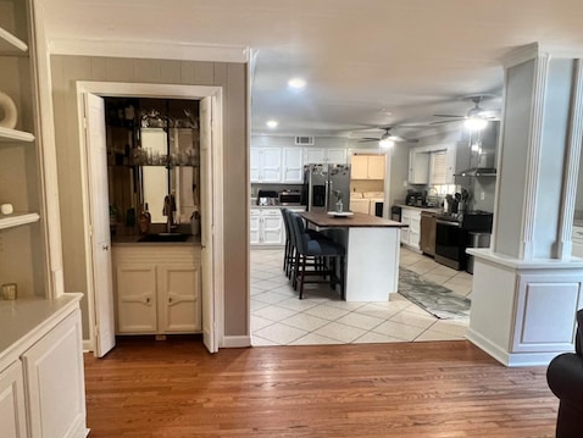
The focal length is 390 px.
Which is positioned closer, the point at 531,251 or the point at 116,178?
the point at 531,251

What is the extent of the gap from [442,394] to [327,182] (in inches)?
223

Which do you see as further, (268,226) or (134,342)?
(268,226)

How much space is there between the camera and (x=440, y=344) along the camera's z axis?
11.6ft

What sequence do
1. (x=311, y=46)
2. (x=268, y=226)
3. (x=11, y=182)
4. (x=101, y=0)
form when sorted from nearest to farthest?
(x=11, y=182)
(x=101, y=0)
(x=311, y=46)
(x=268, y=226)

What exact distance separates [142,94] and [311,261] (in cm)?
415

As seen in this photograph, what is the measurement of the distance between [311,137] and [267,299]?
15.3 feet

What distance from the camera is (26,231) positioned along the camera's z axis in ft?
6.30

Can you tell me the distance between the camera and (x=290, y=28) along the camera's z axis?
266cm

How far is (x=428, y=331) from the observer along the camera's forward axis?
384 cm

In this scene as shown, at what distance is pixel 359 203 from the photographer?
9.19 m

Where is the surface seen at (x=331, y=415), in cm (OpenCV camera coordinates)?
(24, 122, 238)

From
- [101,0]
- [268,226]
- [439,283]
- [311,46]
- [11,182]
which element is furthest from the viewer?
[268,226]

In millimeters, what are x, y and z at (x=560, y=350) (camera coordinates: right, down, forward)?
(2171, 1070, 3181)

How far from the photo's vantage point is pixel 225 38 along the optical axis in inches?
112

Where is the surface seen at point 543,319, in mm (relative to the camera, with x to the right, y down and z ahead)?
(1991, 797, 3121)

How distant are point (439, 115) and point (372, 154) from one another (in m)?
3.35

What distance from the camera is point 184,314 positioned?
347 cm

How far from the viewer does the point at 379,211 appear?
9083 millimetres

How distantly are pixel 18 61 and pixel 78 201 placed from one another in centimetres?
137

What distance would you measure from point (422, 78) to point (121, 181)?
3169 mm

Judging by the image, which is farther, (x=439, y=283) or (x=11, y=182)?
(x=439, y=283)

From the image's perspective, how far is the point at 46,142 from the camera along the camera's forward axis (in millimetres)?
1906
